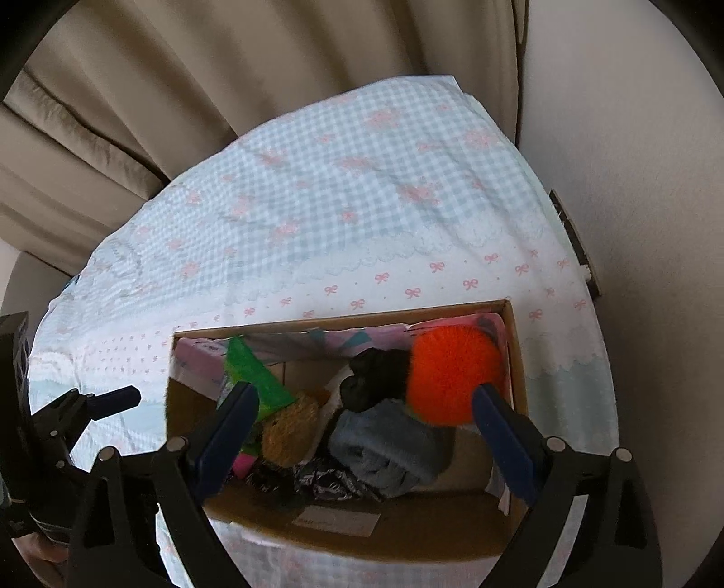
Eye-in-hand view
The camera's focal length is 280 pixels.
(1) distance camera the spot at pixel (343,268)
Answer in a sentence.
Solution: In camera coordinates, the spot at pixel (343,268) has a depth of 0.324 m.
(2) Compute the depth of the spot at pixel (234,442) in camera coordinates. Answer in a sentence.
Solution: From where the picture was taken, the spot at pixel (234,442) is about 0.080 m away.
(3) Can you tell me which is farther away, the spot at pixel (334,325) or the spot at pixel (577,187)? Answer in a sentence.
Solution: Of the spot at pixel (334,325) and the spot at pixel (577,187), the camera is farther from the spot at pixel (577,187).
(4) what is distance of the spot at pixel (372,474) to the camera
Answer in a sentence.
Solution: In this image, the depth of the spot at pixel (372,474) is roughly 0.183 m.
